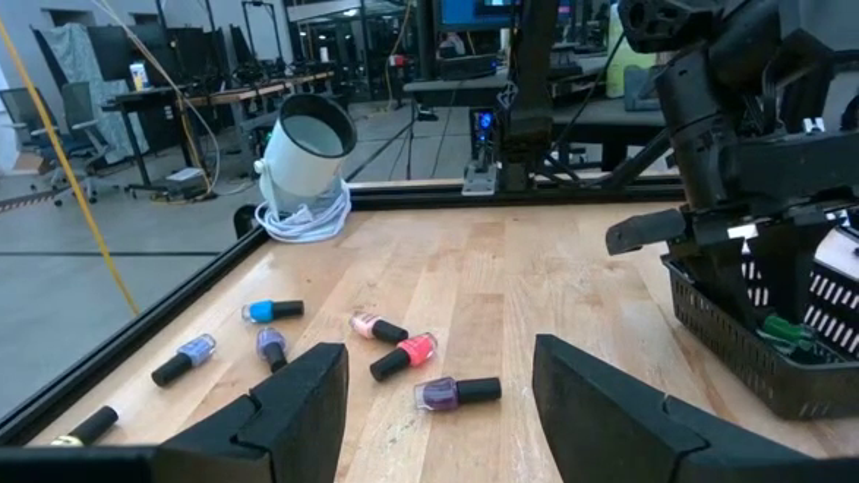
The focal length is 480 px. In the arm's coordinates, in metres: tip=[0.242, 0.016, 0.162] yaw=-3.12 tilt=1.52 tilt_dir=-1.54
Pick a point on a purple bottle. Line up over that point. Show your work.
Purple bottle: at (441, 394)
Spot straight below the gripper: below the image
Error right in the image ≈ 0.007 m
Error up in the image ≈ 0.187 m
Image right, in the arm's axes = (cos(yaw), sin(yaw)) = (cos(-3.12), sin(-3.12)) = (-1.000, -0.022)
Image up, in the arm's axes = (-sin(yaw), cos(yaw)) = (0.022, -1.000)
Move = error right × image right + error up × image up = 0.007 × (-1.000, -0.022) + 0.187 × (0.022, -1.000) = (-0.003, -0.187) m
Target = tip + move = (0.242, 0.016) + (-0.003, -0.187) = (0.239, -0.171) m
Length of the move = √((-0.003)² + (-0.187)²) = 0.187 m
Lined up before moving (within 0.02 m)? 0.187 ≥ 0.02, so no
